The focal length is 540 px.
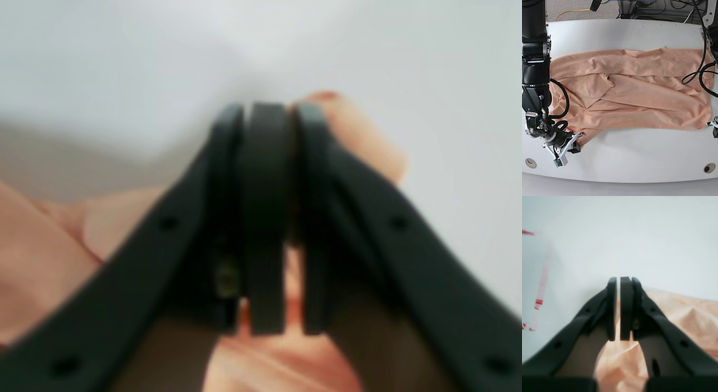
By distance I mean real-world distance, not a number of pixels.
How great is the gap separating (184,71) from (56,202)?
0.307 ft

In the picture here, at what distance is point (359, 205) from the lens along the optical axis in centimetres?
8.7

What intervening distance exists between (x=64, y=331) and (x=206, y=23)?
0.831ft

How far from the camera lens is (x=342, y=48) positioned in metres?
0.279

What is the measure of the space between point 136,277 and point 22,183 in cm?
23.7

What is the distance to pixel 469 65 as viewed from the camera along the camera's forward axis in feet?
0.881

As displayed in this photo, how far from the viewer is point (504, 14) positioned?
27.2cm

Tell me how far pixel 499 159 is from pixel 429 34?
0.244 ft

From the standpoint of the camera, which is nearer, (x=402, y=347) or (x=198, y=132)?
(x=402, y=347)

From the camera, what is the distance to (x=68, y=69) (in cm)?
29.8

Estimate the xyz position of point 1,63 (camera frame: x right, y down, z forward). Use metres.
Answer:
(-0.143, -0.073, 0.304)

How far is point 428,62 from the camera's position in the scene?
272 mm

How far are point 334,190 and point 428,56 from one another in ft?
0.673

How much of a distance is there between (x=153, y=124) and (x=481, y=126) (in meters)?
0.166

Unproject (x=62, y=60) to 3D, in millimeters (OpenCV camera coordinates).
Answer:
(-108, -75, 300)

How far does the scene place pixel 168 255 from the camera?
78 mm

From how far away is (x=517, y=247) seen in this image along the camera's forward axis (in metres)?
0.248

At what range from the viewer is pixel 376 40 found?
27.8 cm

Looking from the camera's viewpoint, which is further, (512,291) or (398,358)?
(512,291)

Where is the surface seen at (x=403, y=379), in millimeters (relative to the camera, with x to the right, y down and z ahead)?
(19, 24, 72)
